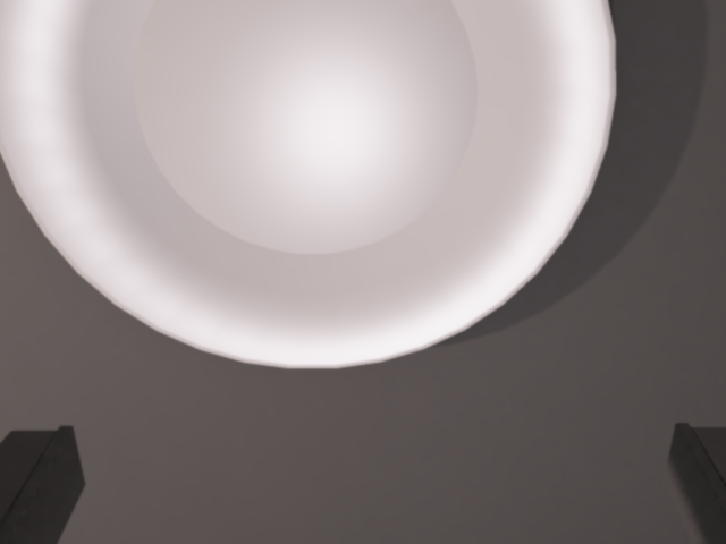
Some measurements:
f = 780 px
Looking through the camera, the plate at pixel 302,159 is about 36.4 cm away.
The spot at 133,56 sits 34.0 cm from the camera.
The spot at 138,274 sits 37.8 cm from the camera.
From the viewpoint of this photo, the spot at 543,130 is 34.8 cm away.
